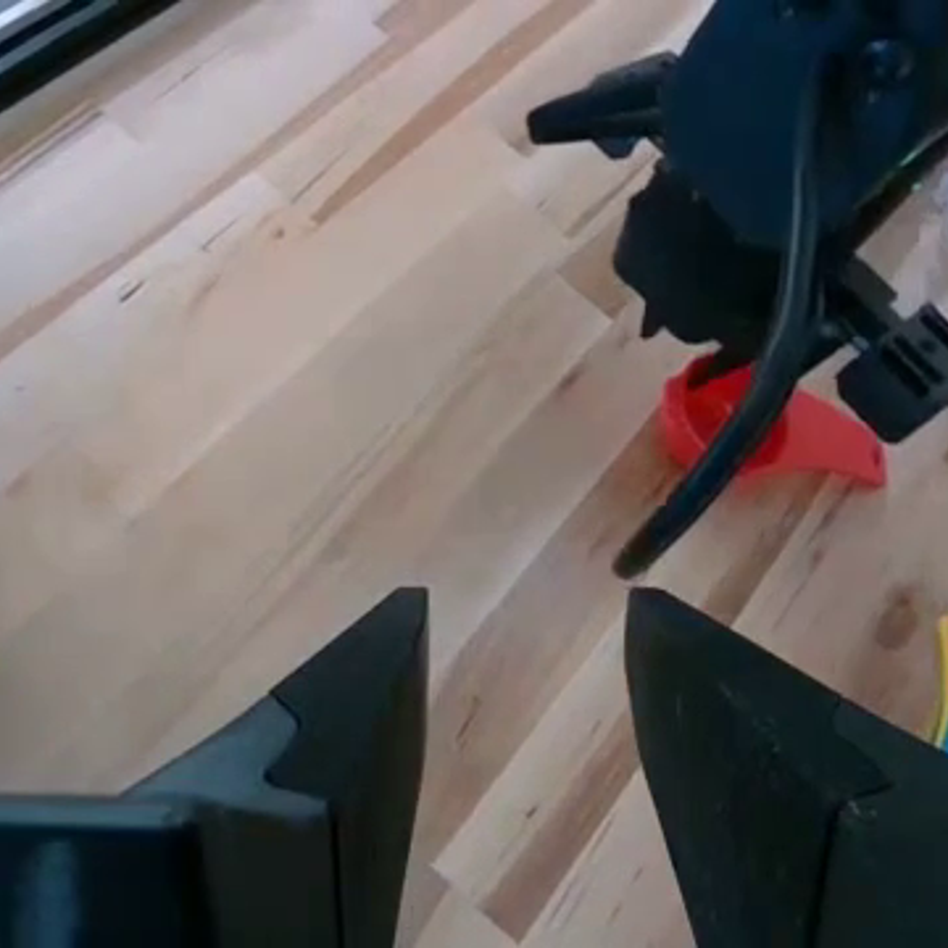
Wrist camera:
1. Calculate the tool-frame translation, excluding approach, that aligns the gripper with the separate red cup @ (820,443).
Shift 15.8 centimetres right and 6.5 centimetres down.
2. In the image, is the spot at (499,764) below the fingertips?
Yes.
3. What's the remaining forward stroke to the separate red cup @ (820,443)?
It's 28.8 centimetres.
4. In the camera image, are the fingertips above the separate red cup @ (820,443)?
No.
